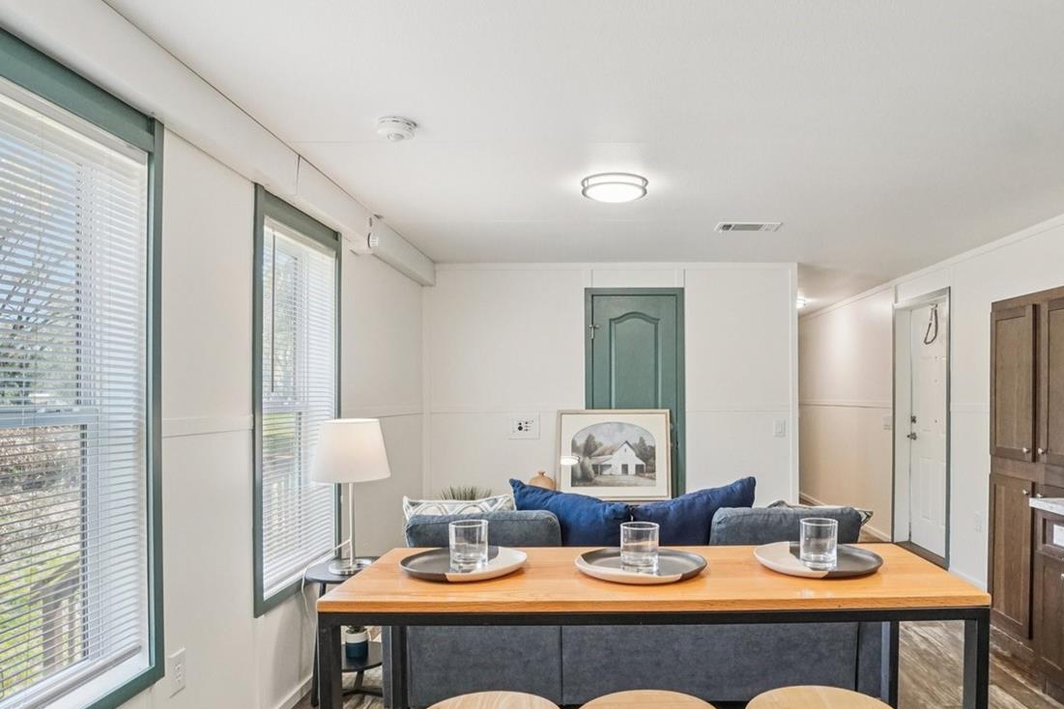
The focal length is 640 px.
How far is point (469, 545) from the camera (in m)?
1.33
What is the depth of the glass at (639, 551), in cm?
136.5
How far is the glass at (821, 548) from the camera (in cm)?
138.5
